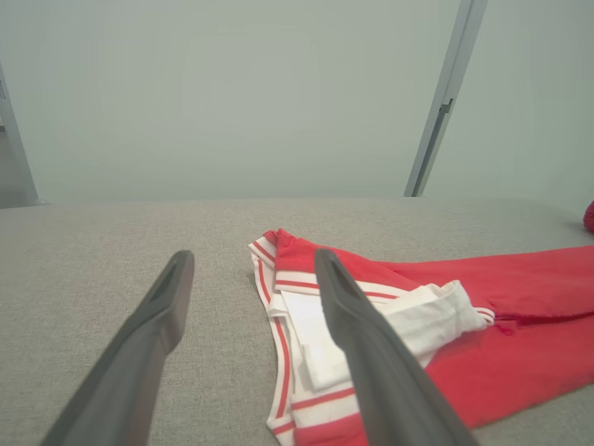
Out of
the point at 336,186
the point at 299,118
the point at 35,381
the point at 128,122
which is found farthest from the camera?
the point at 336,186

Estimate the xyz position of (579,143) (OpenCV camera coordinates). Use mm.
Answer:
(857, -241, 998)

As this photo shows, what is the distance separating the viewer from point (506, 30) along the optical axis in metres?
0.77

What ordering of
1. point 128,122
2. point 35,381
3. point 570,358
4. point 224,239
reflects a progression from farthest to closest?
point 128,122 → point 224,239 → point 570,358 → point 35,381

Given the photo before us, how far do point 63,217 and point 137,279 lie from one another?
0.19m

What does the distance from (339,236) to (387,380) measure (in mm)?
314

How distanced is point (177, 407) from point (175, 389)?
0.01m

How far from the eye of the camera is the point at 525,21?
770 mm

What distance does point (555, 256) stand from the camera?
0.37 meters

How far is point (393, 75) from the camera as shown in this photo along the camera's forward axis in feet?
2.46

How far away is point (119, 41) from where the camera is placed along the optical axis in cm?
56.3

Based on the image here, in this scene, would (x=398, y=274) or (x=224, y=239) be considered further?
(x=224, y=239)

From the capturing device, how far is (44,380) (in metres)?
0.17

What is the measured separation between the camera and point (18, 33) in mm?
506

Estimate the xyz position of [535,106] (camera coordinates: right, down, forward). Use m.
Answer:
(0.646, -0.315, 0.892)

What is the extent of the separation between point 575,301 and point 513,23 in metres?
0.77

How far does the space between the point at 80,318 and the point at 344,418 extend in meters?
0.20

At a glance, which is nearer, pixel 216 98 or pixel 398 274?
pixel 398 274

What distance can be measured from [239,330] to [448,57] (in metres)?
0.82

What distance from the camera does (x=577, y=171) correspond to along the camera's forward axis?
1.06m

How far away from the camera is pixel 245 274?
0.28m

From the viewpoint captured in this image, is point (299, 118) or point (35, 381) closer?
point (35, 381)

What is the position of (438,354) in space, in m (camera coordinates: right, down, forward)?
(0.100, 0.094, 0.223)
